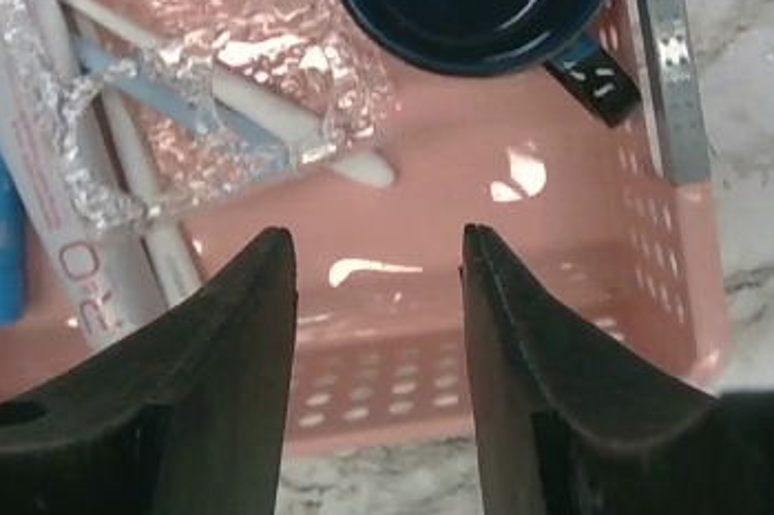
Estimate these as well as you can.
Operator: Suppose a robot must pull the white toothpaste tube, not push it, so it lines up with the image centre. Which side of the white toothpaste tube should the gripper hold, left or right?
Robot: Right
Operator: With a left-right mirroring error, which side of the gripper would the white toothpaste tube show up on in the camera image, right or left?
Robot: Right
